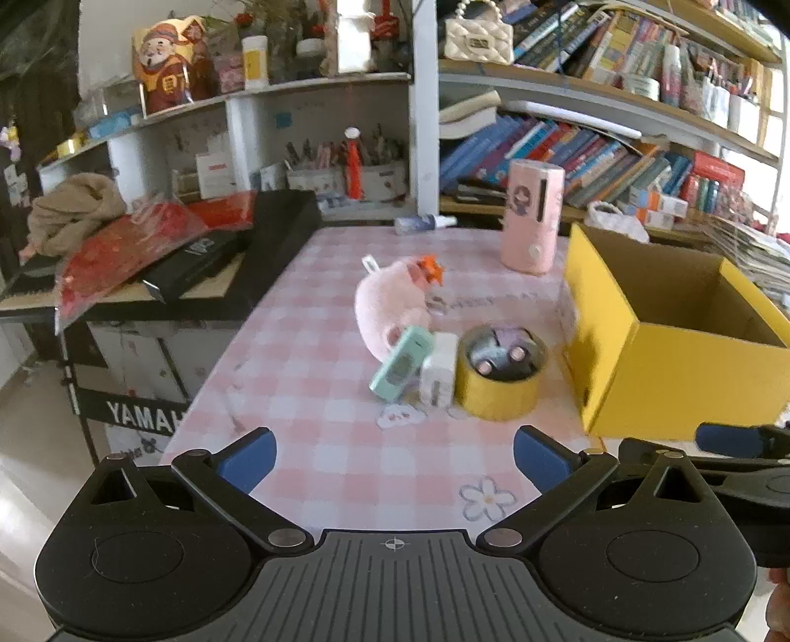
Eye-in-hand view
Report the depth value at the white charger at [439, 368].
around 29.3 centimetres
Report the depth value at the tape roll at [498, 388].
around 27.9 centimetres
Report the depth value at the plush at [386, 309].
around 33.6 centimetres
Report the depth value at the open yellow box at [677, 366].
around 21.9 centimetres
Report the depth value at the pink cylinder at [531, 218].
around 47.0 centimetres
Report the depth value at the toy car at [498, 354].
around 28.4 centimetres
